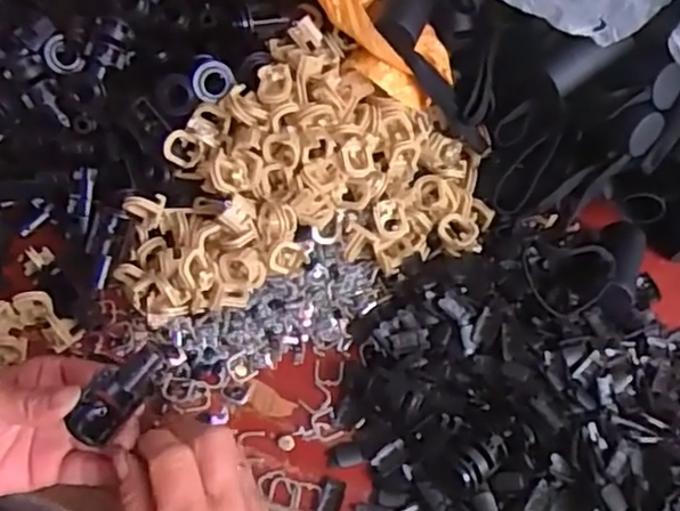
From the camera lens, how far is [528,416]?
41.4 cm

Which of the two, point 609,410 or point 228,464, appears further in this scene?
point 609,410

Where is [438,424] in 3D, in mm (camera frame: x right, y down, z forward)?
(62, 106, 426)

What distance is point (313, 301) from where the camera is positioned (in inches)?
17.85

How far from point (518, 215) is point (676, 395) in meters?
0.157

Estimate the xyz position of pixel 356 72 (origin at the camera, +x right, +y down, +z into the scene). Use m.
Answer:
(0.011, -0.126, 0.467)

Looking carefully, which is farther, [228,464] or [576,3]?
[576,3]

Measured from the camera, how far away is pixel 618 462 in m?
0.397

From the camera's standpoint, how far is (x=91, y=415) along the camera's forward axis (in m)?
0.343

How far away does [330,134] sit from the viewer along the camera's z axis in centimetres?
45.4

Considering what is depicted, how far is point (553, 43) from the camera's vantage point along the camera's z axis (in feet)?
1.461

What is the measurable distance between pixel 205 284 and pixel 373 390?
0.125m

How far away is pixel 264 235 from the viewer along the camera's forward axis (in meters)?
0.445

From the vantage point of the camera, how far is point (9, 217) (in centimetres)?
46.0

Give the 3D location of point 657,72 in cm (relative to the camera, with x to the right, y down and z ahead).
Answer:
(20.3, -11.7, 43.4)

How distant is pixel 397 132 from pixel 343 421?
0.655ft

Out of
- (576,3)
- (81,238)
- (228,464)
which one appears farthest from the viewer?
(81,238)

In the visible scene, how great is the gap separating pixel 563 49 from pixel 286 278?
0.233 meters

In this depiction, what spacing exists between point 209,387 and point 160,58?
23.5 centimetres

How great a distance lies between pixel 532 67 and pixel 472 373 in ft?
0.680

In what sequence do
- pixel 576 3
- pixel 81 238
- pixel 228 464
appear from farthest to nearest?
pixel 81 238 > pixel 576 3 > pixel 228 464

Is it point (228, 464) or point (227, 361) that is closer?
point (228, 464)

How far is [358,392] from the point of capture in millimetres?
428
